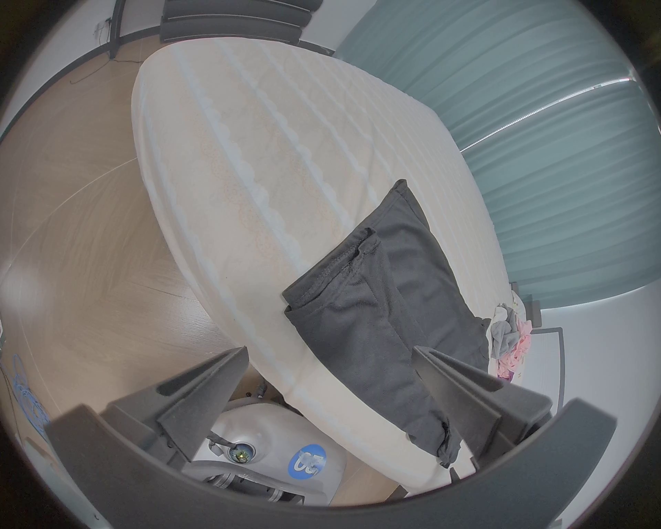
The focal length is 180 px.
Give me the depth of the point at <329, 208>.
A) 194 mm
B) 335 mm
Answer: A) 194 mm
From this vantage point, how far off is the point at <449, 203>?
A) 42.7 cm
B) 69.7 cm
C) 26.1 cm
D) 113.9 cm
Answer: A) 42.7 cm
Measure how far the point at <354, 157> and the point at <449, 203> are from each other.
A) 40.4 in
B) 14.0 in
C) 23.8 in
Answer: B) 14.0 in
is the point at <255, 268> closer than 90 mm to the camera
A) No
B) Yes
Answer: A) No
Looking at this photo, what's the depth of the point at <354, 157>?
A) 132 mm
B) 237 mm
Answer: B) 237 mm
